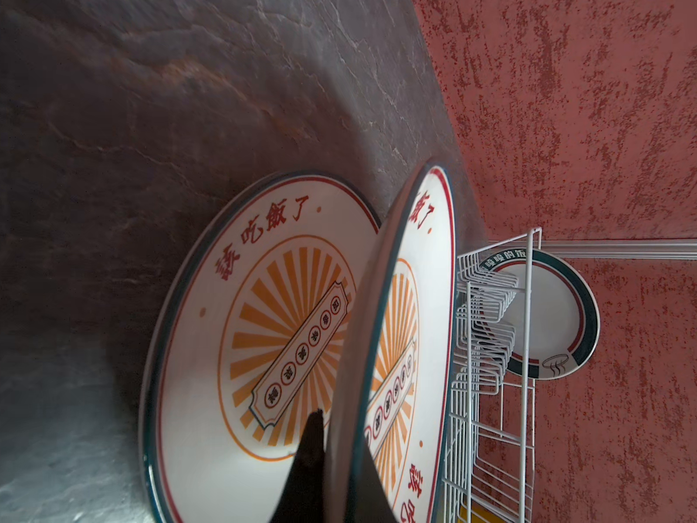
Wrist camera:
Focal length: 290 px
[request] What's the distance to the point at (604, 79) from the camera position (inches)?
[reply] 15.5
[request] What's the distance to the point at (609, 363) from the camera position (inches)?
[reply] 27.3
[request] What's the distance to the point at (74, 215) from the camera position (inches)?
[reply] 3.6
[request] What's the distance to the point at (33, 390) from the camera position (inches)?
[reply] 3.4
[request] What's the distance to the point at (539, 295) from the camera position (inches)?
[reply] 19.3
